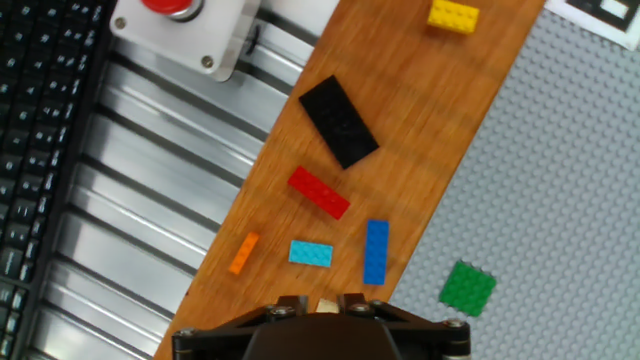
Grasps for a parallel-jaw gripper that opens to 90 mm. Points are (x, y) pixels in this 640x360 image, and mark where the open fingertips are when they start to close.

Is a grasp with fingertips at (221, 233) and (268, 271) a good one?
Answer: Yes

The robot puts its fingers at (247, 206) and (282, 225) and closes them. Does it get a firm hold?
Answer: No

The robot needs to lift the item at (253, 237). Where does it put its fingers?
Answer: [[228, 241], [263, 260]]

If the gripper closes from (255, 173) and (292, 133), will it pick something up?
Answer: No

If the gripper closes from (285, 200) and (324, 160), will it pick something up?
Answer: Yes

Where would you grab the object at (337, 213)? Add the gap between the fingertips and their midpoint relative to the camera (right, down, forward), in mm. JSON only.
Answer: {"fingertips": [[303, 211], [335, 171]], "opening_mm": 38, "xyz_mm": [-3, 4, 339]}

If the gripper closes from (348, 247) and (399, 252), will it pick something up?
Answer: Yes

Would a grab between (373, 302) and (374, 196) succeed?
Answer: Yes

